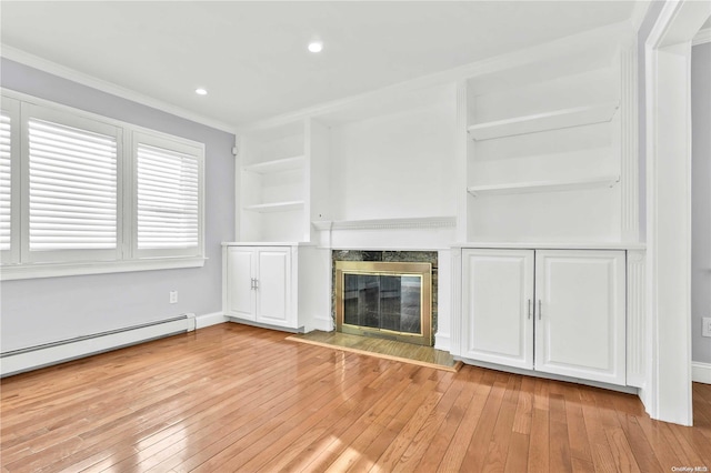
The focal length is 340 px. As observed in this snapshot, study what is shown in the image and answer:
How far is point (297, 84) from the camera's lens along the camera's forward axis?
3.18 meters

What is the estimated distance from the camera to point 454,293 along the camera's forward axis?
2.78 metres

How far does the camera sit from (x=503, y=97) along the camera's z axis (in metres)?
3.05

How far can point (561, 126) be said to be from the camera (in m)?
2.76

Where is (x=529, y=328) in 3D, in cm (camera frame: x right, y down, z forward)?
(126, 66, 249)

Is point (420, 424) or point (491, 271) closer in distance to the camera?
point (420, 424)

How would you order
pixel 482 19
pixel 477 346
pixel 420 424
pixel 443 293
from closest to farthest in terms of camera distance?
1. pixel 420 424
2. pixel 482 19
3. pixel 477 346
4. pixel 443 293

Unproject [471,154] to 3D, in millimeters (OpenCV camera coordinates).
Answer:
(1014, -713, 3006)

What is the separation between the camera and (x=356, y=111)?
3.57 metres

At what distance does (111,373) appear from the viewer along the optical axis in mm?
2625

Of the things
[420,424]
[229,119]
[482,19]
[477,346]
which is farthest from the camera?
[229,119]

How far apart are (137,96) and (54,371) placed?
8.27ft

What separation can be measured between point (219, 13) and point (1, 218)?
86.2 inches

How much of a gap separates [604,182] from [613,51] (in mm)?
922

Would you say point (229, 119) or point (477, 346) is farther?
point (229, 119)

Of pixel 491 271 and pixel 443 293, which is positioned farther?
pixel 443 293

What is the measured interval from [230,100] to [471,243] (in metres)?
2.75

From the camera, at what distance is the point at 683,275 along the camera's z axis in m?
1.89

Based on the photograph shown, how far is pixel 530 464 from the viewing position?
1542 mm

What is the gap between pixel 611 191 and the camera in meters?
2.63

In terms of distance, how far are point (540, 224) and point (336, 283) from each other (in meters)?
2.11

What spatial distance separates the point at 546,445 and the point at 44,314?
11.9 feet

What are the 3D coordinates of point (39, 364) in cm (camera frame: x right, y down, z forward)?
(-247, 100, 269)
